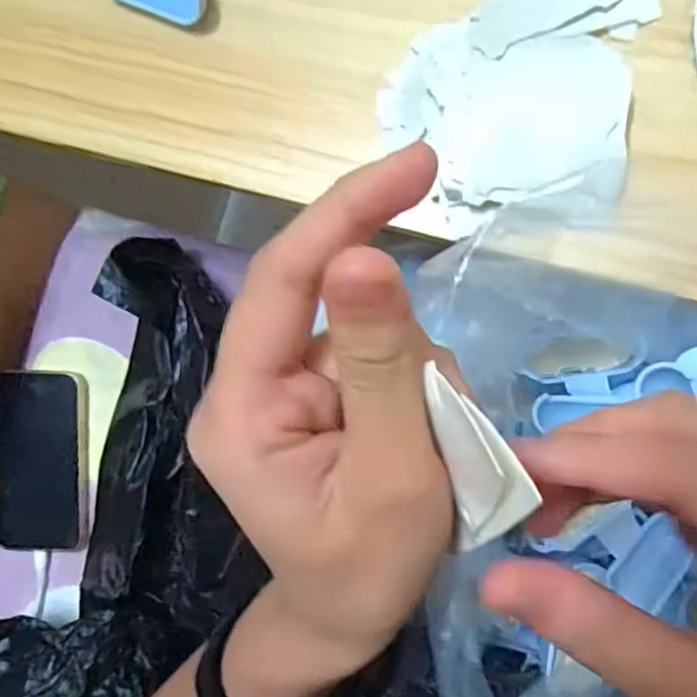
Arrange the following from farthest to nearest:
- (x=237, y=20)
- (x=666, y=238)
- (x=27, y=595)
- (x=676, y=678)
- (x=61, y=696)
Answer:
1. (x=27, y=595)
2. (x=61, y=696)
3. (x=237, y=20)
4. (x=666, y=238)
5. (x=676, y=678)

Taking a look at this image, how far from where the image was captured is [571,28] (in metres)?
0.290

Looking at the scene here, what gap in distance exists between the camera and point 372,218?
13.2 cm

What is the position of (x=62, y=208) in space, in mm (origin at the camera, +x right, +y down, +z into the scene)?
(-248, -118, 590)

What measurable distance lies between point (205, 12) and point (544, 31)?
0.577 ft

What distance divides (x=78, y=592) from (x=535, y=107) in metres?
0.501

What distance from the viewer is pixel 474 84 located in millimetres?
291

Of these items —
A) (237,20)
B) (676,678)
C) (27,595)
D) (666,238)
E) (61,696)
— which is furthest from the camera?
(27,595)

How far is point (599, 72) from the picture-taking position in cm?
27.6

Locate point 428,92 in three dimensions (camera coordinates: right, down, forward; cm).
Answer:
(4.1, -11.8, 30.0)

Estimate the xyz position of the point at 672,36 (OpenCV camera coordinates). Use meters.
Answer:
(0.151, -0.142, 0.284)

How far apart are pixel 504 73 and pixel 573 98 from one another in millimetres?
33

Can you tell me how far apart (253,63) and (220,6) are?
0.103 ft

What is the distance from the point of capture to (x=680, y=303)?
275 millimetres

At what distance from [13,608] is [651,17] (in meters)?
0.605

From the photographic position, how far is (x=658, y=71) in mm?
284

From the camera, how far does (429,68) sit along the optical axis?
304mm

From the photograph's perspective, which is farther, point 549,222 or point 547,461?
point 549,222

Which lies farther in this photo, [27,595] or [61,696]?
[27,595]

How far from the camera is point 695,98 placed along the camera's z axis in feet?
0.911

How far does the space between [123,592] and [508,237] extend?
0.384 m

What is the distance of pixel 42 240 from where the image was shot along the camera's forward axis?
1.890 feet

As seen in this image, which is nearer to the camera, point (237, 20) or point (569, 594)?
point (569, 594)
